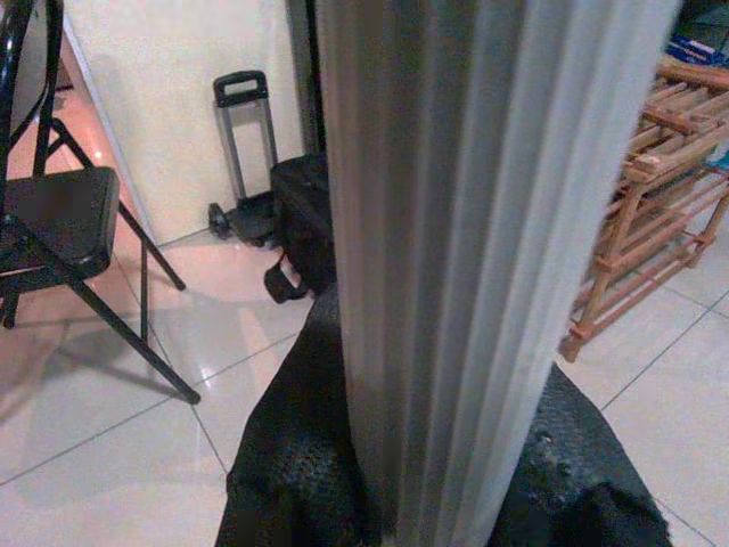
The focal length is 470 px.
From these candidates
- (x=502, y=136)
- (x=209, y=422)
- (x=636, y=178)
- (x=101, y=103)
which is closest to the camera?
(x=502, y=136)

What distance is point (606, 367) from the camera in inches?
38.26

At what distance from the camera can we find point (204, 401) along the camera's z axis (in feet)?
3.048

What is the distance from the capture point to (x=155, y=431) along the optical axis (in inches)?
34.69

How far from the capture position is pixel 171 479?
811mm

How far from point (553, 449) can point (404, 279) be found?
2.9cm

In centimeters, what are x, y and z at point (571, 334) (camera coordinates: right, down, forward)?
(42.4, 12.1, 92.8)

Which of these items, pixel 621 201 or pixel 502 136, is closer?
pixel 502 136

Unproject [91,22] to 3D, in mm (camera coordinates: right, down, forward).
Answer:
(-636, -592, 1053)

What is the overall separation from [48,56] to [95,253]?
1.360 ft

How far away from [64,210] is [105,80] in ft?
1.586

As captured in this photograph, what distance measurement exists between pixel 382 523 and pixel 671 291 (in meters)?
1.332

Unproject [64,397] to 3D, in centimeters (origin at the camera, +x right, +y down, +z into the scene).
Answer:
(-62.2, 25.3, 94.0)

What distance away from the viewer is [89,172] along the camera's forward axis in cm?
95.7

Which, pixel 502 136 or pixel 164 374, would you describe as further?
pixel 164 374

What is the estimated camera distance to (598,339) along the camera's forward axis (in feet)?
3.390

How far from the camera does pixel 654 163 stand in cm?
70.5

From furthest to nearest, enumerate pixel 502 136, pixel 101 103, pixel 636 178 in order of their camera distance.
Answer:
pixel 101 103, pixel 636 178, pixel 502 136

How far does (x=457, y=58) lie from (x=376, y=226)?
0.065ft

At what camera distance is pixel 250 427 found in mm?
62

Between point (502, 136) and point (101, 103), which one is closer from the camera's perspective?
point (502, 136)

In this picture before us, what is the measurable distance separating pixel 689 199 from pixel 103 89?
1430 millimetres

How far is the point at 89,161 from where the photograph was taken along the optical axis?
0.989 meters
